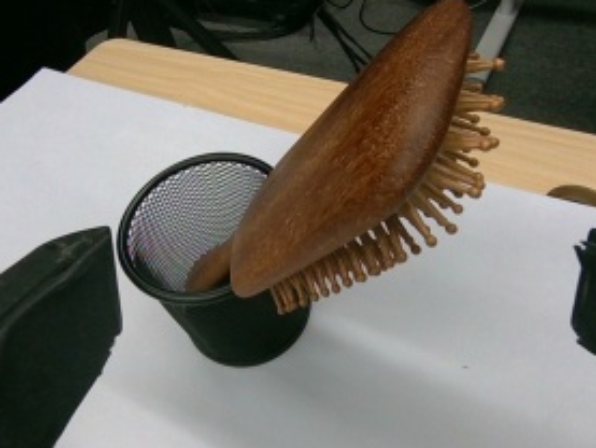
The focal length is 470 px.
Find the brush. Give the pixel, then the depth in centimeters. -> [364, 158], 12 centimetres
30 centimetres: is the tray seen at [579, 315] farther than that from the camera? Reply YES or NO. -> No tray in view, so I can't say.
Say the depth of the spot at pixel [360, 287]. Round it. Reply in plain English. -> Relative to the camera, the spot at pixel [360, 287] sits at a depth of 31 centimetres.
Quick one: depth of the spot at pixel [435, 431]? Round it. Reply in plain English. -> The image puts the spot at pixel [435, 431] at a depth of 25 centimetres.
